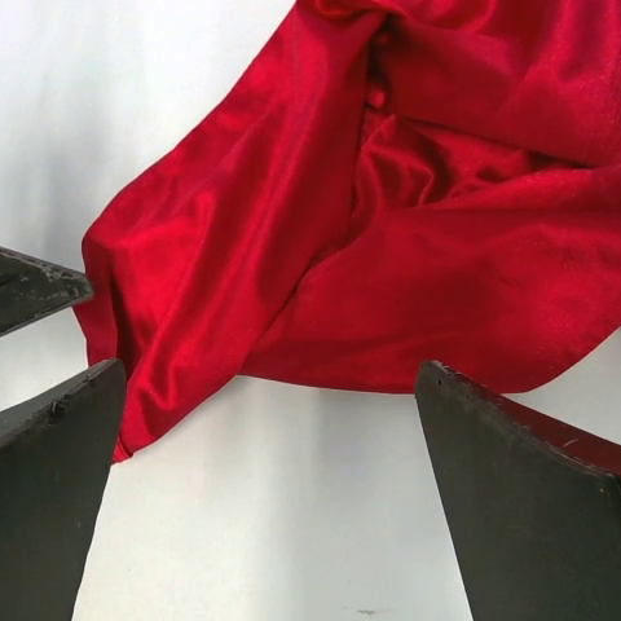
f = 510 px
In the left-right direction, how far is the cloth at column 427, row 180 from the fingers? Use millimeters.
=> Right 74mm.
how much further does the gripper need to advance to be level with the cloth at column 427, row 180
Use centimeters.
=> 11.8cm.
